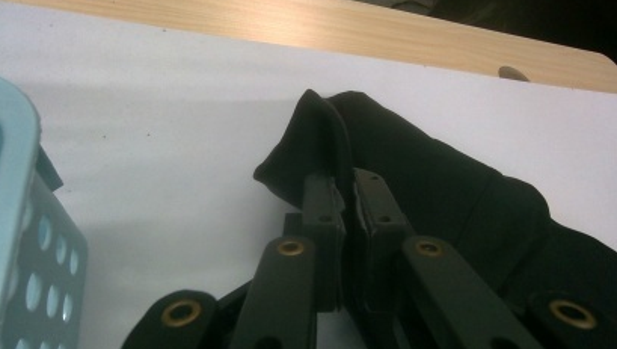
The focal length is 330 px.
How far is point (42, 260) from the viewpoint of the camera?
0.087 m

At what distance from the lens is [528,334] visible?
49mm

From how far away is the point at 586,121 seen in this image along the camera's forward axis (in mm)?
321

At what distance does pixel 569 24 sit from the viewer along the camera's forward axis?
1086 millimetres

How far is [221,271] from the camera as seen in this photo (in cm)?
15.0

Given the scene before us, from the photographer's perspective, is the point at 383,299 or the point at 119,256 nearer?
the point at 383,299

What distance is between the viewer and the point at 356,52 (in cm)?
28.1

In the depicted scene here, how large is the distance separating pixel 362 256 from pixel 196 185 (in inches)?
4.33

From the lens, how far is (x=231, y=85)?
0.201 m

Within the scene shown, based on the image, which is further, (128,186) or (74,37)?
(74,37)

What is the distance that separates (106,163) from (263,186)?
0.076m

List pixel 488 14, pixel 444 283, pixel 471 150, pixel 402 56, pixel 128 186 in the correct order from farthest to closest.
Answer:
pixel 488 14 → pixel 402 56 → pixel 471 150 → pixel 128 186 → pixel 444 283

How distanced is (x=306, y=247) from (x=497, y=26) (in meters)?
1.435

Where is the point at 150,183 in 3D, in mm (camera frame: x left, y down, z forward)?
(77, 4, 158)

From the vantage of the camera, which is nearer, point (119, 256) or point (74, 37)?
point (119, 256)

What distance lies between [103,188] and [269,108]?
99 mm

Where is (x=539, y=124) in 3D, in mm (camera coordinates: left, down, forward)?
(-207, -45, 291)

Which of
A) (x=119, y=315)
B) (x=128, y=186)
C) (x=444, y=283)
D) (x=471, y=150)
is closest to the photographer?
(x=444, y=283)

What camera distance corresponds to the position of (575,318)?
5.7 centimetres

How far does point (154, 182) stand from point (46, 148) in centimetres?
4.9

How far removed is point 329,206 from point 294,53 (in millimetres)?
172

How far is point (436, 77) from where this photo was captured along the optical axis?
10.76 inches

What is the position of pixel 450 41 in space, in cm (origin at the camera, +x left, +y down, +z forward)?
(-14.9, -13.9, 34.2)
